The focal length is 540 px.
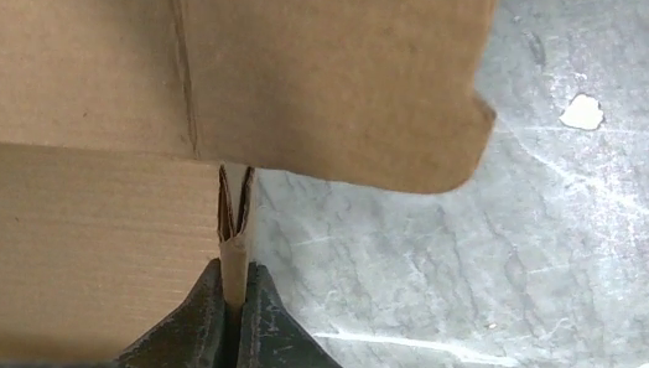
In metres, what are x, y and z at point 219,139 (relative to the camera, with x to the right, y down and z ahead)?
(-0.019, -0.008, 0.094)

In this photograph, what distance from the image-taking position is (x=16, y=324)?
17.4cm

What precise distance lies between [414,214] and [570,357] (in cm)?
7.1

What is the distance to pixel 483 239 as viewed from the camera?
0.165 metres

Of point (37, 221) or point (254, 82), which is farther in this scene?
point (37, 221)

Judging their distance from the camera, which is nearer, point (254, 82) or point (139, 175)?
point (254, 82)

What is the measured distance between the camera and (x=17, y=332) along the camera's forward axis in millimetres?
175

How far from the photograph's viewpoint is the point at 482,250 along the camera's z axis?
0.546 feet

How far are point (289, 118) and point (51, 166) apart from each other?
9.8cm

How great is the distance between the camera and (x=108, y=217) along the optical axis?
159 mm

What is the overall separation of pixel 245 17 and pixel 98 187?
3.77 inches

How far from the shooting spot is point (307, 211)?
0.164 metres

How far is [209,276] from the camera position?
124 millimetres

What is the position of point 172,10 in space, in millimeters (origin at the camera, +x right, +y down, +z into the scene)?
(-23, -26, 81)

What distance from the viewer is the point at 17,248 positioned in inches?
6.44

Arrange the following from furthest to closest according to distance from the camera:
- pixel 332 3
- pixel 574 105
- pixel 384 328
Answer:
pixel 384 328 > pixel 574 105 > pixel 332 3

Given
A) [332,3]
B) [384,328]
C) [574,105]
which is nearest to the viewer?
[332,3]

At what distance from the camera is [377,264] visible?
0.169 meters

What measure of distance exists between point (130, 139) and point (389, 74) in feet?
0.153

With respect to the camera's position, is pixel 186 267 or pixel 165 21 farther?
pixel 186 267

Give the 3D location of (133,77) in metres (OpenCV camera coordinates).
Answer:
(-0.032, -0.018, 0.087)

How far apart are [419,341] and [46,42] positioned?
0.142m

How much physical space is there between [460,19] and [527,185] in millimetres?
91
